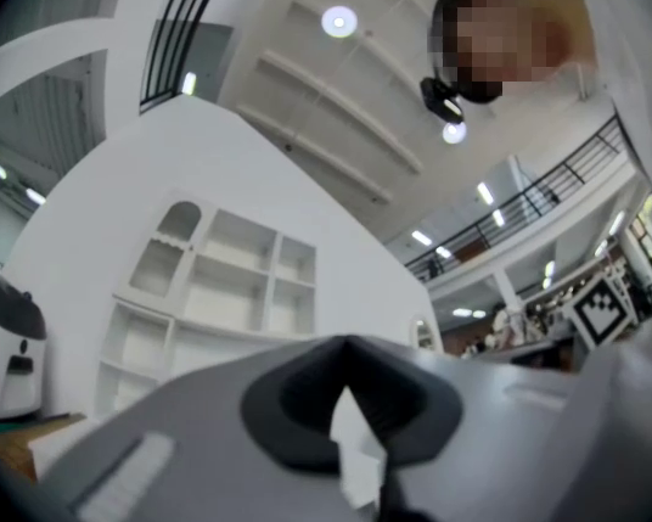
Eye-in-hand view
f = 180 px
Question: What's the distance to pixel [450, 133] from the camera position? Round it.
Answer: Approximately 2.9 m.

Question: What's the distance to pixel [397, 324] from the camera position? Round it.
Answer: Approximately 1.7 m.

Question: What's the distance to pixel [384, 119] from the camera position? Round it.
Answer: Approximately 3.9 m.

Question: What's the distance to pixel [450, 202] from the camera position? Round it.
Answer: Approximately 5.0 m.

Question: What's the distance to pixel [445, 310] from the camera position? Round it.
Answer: Approximately 5.2 m.

Question: What's the distance to pixel [294, 302] from the camera position? Round it.
Answer: Approximately 1.3 m.

Question: Is pixel [408, 99] less than 2 m from the camera? Reply YES or NO.
Answer: NO

